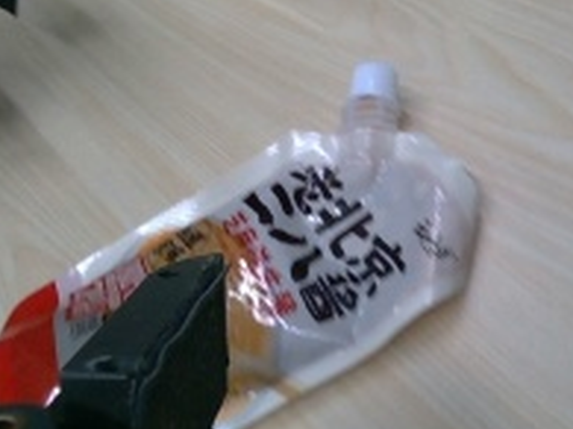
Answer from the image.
Depth estimate for the pouch near column 324, row 251, please. In centimetres, please. Roughly is fine. Answer in JSON.
Answer:
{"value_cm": 21}
Give an estimate of the distance between the pouch near column 324, row 251 and the spot at column 4, row 42. In centimetres, please. Roughly is fine. Answer in JSON.
Answer:
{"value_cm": 26}
Quick one: depth of the spot at column 4, row 74? In centimetres, please. Roughly is fine. Answer in JSON.
Answer:
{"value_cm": 36}
How far is the spot at column 113, row 307 from where the picture was taken? In centimetres, please. Roughly is fine. Answer in JSON.
Answer:
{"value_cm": 21}
For the log: distance between the spot at column 60, row 215 and the spot at column 113, row 307? In centimetres, please. Roughly is fine. Answer in JSON.
Answer:
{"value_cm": 8}
How much distance separates the camera from the spot at column 74, row 427? In centimetres, please. Roughly is fine. Answer in JSON.
Answer:
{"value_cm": 7}
Compared to the spot at column 60, row 215, how much farther from the lens is the spot at column 4, row 42? In centimetres, please. Roughly is fine. Answer in JSON.
Answer:
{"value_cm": 10}
If you stretched a string from the spot at column 392, row 280 straight to the spot at column 142, row 377, how long would it be? In centimetres, please. Roughly is fine. Answer in JSON.
Answer:
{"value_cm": 13}
